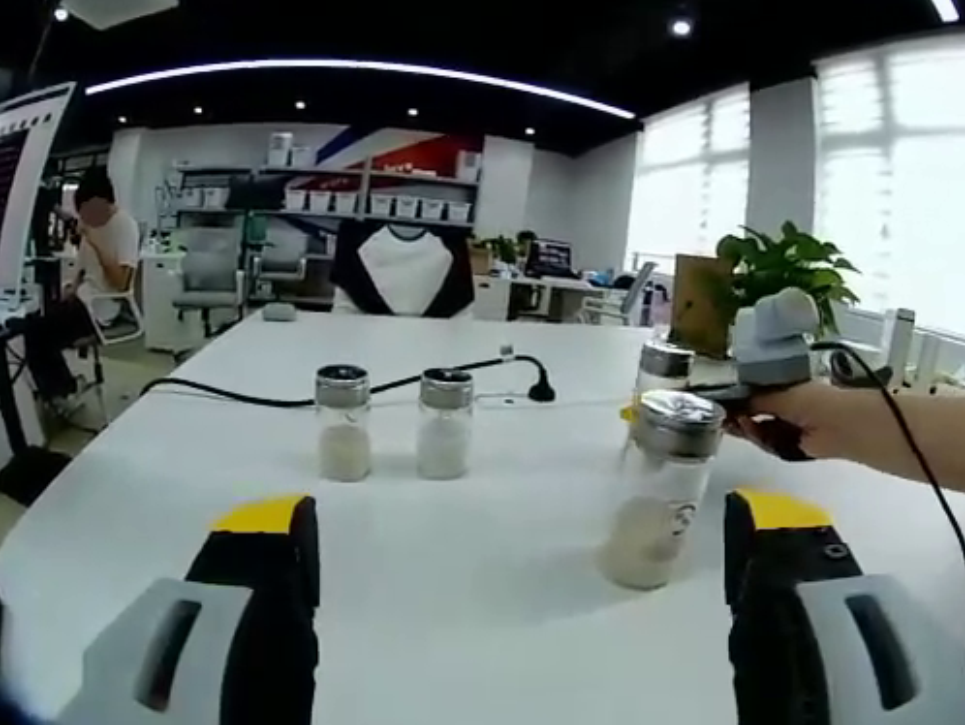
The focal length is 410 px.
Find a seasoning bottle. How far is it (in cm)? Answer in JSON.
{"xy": [444, 431], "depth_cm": 31.4}
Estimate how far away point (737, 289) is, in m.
0.897
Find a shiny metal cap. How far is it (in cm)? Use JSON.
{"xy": [444, 384], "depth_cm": 31.2}
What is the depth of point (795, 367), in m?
0.261
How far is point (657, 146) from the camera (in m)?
3.759
